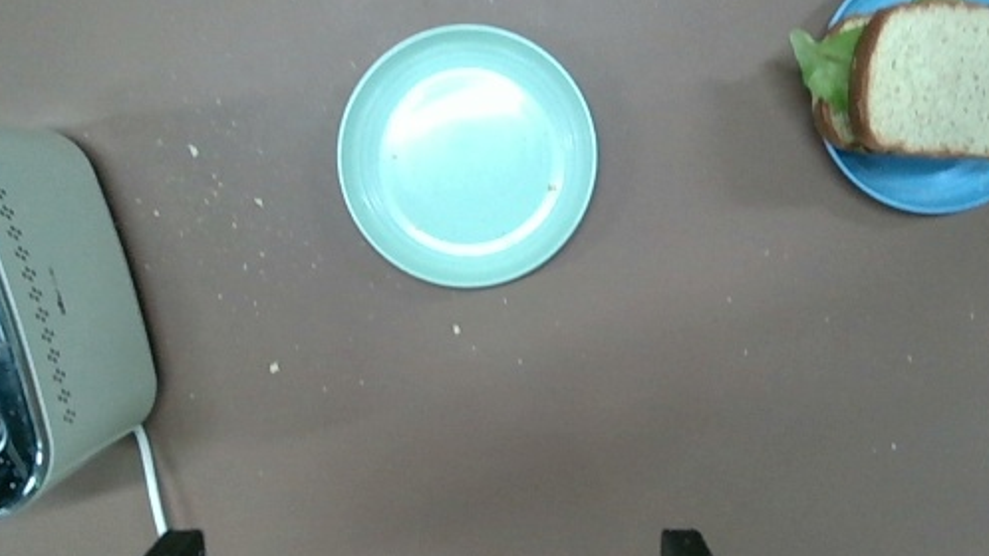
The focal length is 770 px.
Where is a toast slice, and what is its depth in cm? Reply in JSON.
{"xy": [940, 66], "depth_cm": 53.0}
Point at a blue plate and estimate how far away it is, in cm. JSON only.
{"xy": [467, 145], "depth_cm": 60.4}
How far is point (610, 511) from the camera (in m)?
0.643
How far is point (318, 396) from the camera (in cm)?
63.0
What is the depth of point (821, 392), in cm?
63.4
